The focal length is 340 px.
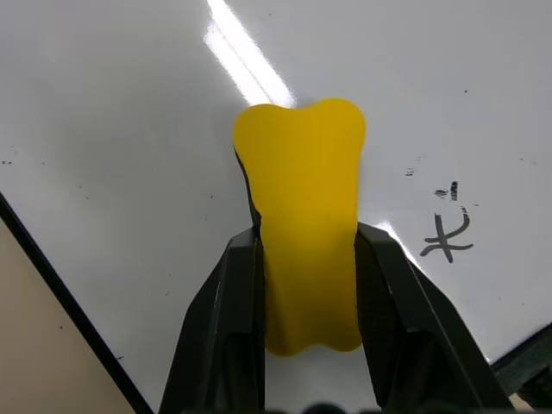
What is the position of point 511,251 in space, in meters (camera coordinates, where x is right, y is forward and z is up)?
(0.084, 0.118, -0.016)

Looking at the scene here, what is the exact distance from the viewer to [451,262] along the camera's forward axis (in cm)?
11.7

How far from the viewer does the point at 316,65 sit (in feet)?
0.381

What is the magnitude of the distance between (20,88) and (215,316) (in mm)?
98

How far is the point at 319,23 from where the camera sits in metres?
0.115

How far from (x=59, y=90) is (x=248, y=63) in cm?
6.1

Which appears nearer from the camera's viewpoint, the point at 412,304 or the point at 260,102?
the point at 412,304

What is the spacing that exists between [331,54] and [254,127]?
4.6 cm

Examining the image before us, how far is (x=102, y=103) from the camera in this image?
0.108 metres

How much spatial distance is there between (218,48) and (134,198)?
0.186ft

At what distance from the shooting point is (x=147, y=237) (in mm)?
107

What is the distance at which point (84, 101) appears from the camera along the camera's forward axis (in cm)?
10.8

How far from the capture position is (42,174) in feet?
0.343

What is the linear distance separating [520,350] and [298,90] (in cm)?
11.8

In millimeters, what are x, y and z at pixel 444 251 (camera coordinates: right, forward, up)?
(60, 117, -15)

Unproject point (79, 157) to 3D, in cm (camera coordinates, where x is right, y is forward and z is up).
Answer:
(-6.0, 10.7, 1.6)

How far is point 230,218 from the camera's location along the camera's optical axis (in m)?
0.112

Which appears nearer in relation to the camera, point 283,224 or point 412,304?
point 412,304

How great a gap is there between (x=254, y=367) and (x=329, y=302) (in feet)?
0.104

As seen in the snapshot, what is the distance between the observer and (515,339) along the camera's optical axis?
0.117m

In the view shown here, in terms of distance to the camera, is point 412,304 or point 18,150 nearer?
point 412,304
